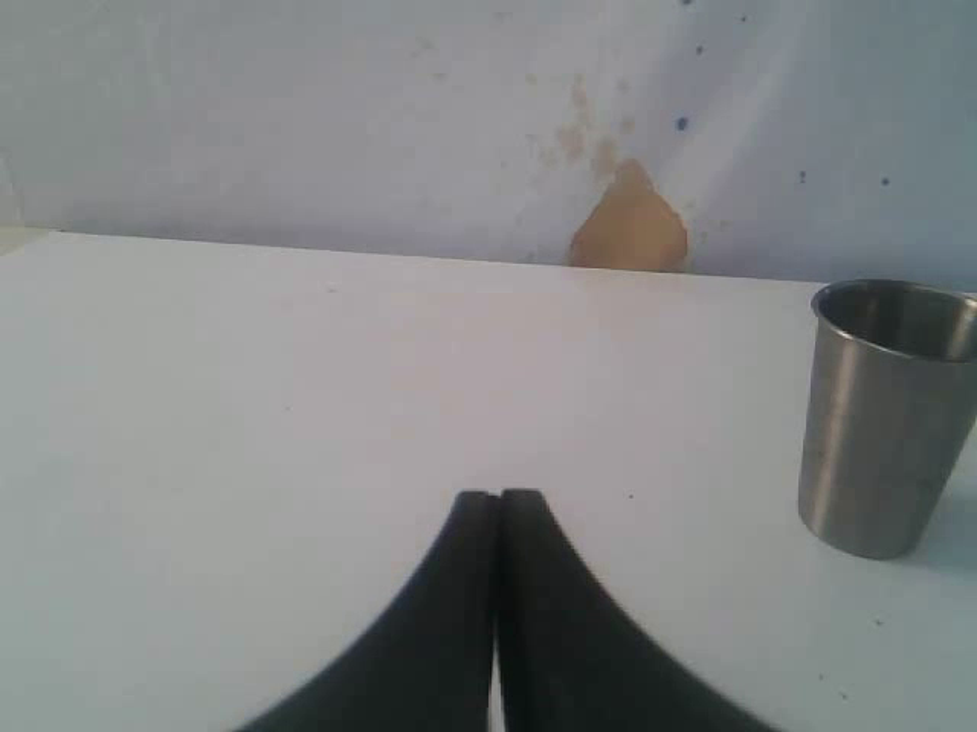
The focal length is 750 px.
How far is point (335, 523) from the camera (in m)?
0.375
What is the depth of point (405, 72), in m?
0.664
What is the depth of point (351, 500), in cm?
39.1
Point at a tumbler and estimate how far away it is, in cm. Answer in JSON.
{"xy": [884, 415], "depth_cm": 32.7}
